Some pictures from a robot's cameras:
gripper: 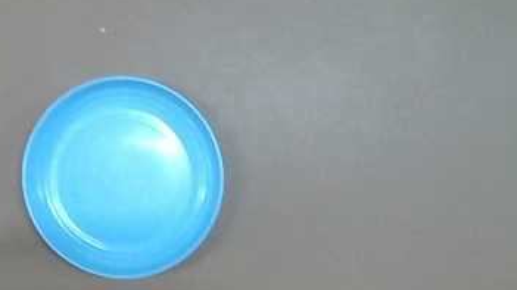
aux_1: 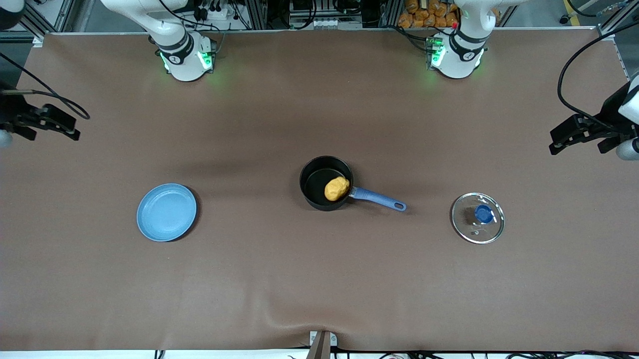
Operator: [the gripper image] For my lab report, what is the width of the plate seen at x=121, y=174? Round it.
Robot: approx. 20 cm
